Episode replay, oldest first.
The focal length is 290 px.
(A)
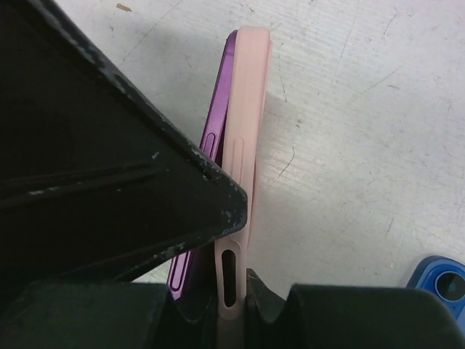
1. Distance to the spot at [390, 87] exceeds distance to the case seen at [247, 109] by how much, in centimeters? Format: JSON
{"result_cm": 5.8}
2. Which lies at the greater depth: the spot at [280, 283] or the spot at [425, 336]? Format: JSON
{"result": "spot at [280, 283]"}
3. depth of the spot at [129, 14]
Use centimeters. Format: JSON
{"result_cm": 17.7}
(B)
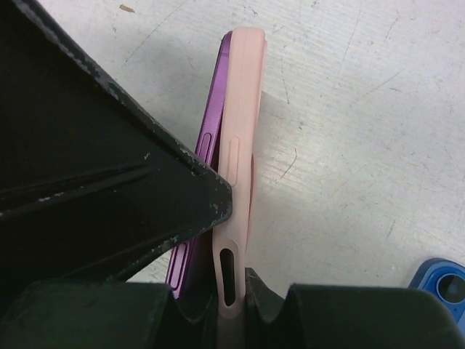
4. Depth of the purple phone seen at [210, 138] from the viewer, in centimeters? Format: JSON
{"result_cm": 10.3}
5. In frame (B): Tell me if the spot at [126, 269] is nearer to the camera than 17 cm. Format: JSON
{"result": true}
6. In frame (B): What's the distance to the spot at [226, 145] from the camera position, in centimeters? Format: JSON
{"result_cm": 9.8}
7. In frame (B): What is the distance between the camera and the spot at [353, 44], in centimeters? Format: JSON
{"result_cm": 16.0}
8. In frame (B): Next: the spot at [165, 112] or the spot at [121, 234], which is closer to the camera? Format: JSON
{"result": "spot at [121, 234]"}
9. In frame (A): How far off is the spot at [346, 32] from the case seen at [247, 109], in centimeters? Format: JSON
{"result_cm": 10.3}
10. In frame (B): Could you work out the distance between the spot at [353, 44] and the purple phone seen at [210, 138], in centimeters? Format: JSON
{"result_cm": 11.3}
